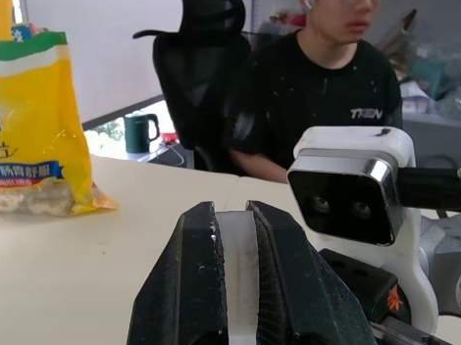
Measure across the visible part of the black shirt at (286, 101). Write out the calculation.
True size ≈ 43.9 cm
Opposite edges: (227, 123), (389, 65)
Size in pixels = sqrt((389 - 227)^2 + (123 - 65)^2) = 172 px
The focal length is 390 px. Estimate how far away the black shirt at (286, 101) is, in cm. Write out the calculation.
Depth = focal length * true size / size in pixels = 390 * 43.9 / 172 = 99.5 cm
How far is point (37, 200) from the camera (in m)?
0.536
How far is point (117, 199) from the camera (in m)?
0.623
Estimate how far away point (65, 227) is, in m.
0.543
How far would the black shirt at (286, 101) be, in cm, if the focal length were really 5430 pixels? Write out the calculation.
Depth = focal length * true size / size in pixels = 5430 * 43.9 / 172 = 1385.9 cm
